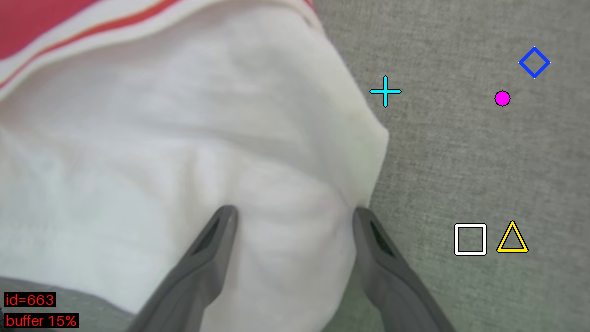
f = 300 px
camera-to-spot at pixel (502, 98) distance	4 inches
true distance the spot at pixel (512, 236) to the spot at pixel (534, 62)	2 inches
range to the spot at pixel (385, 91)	4 inches
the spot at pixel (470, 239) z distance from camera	3 inches
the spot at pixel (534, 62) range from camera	4 inches
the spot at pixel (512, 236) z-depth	3 inches
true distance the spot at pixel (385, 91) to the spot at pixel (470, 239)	2 inches
